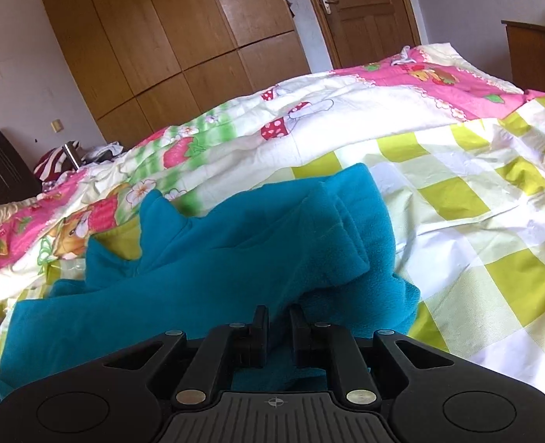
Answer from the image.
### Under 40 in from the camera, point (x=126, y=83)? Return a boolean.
false

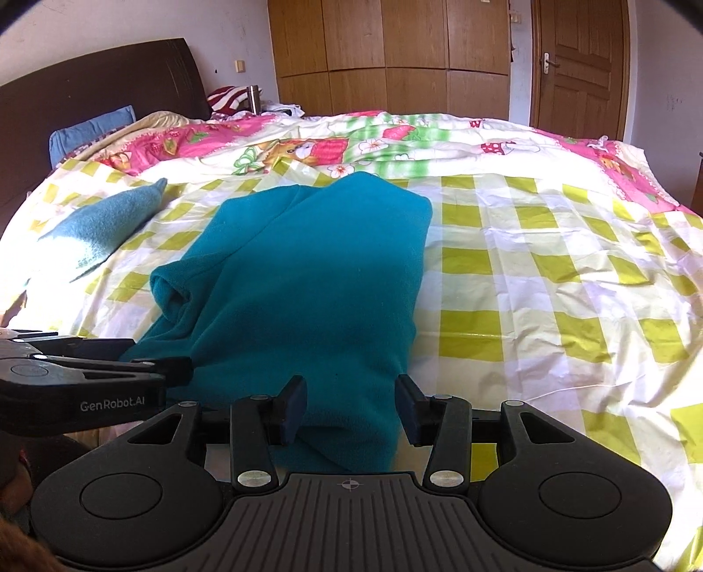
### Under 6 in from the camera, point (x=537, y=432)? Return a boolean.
true

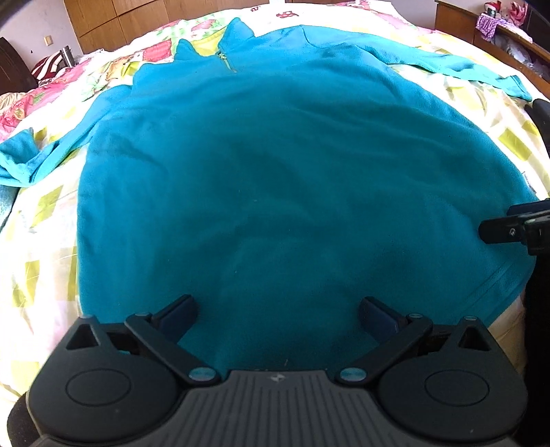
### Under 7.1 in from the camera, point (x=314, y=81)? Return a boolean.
false

